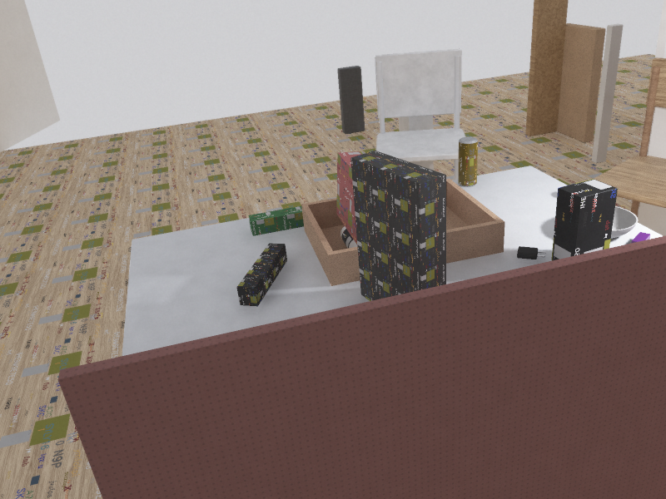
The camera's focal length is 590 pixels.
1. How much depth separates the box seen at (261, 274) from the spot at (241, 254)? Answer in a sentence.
The gap is 0.20 meters.
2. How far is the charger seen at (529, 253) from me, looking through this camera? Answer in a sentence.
Its depth is about 1.29 meters.
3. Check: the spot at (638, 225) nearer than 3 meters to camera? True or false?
True.
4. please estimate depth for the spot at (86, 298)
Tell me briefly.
2.72 meters, roughly.
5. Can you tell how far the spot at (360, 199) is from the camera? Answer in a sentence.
Its depth is about 1.10 meters.
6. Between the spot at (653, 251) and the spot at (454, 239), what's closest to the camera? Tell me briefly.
Closer: the spot at (653, 251)
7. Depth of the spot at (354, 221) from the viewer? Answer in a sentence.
It's roughly 1.32 meters from the lens.
